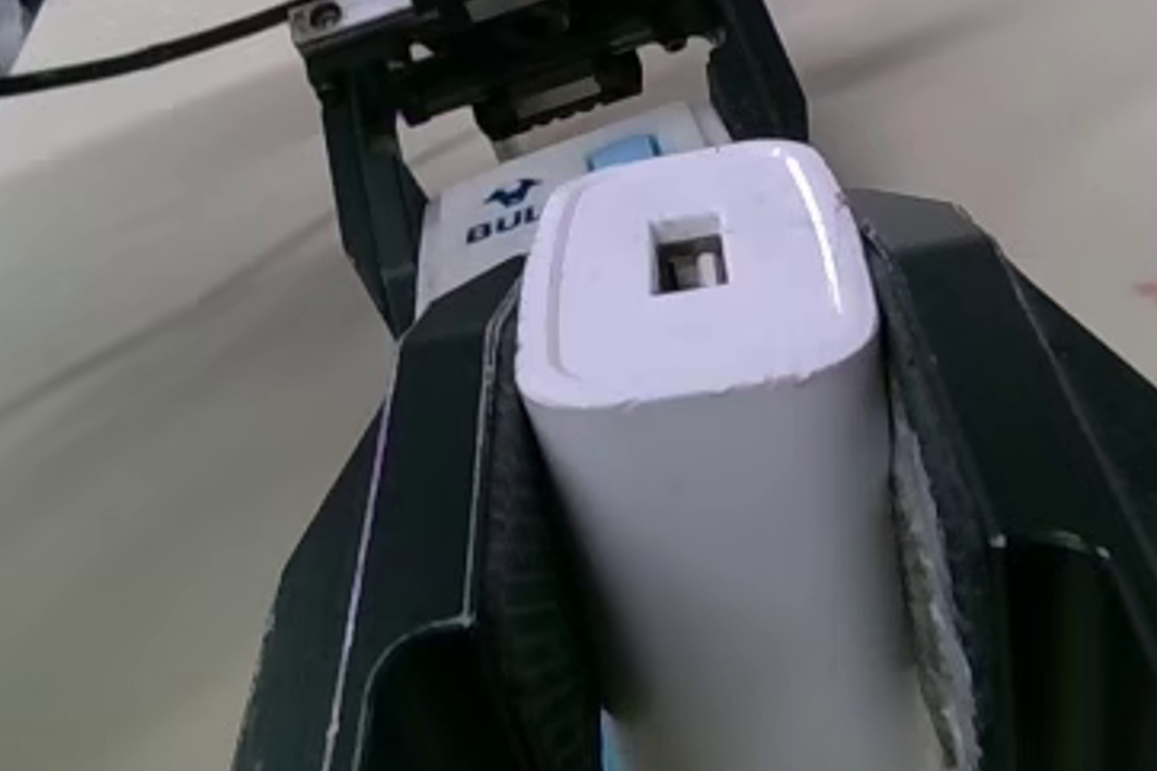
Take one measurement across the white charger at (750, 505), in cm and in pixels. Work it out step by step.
True size ≈ 1.9 cm
Edges: (576, 531), (889, 485)
Size in the image = sqrt((889 - 576)^2 + (531 - 485)^2) = 316 px
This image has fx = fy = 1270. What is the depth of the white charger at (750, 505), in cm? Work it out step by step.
Distance = focal length * true size / size in the image = 1270 * 1.9 / 316 = 7.6 cm
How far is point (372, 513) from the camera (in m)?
0.066
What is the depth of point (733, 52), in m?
0.227
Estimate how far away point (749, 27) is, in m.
0.228
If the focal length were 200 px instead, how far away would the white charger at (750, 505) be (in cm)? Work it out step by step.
Distance = focal length * true size / size in the image = 200 * 1.9 / 316 = 1.2 cm
